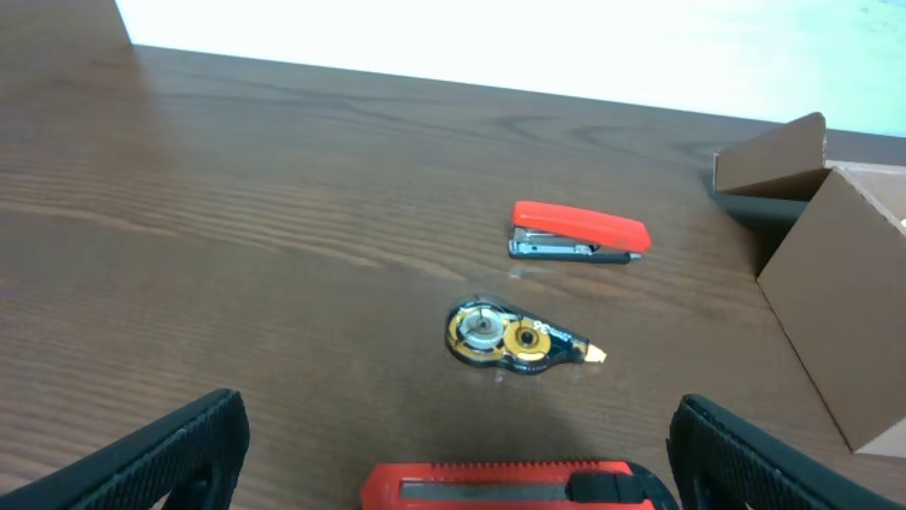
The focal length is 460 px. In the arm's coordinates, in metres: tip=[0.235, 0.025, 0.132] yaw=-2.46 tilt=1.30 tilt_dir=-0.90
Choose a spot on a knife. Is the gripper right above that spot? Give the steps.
Knife: at (503, 486)
Spot straight below the gripper: below the image
Error right in the image ≈ 0.031 m
Error up in the image ≈ 0.041 m
Image right, in the arm's axes = (cos(yaw), sin(yaw)) = (cos(-2.46), sin(-2.46)) = (-0.777, -0.630)
Image up, in the arm's axes = (-sin(yaw), cos(yaw)) = (0.630, -0.777)
Move = error right × image right + error up × image up = 0.031 × (-0.777, -0.630) + 0.041 × (0.630, -0.777) = (0.002, -0.051) m
Goal = tip + move = (0.235, 0.025) + (0.002, -0.051) = (0.237, -0.026) m
Length of the move = √(0.002² + (-0.051)²) = 0.051 m
Lined up (within 0.02 m)? 0.051 ≥ 0.02, so no
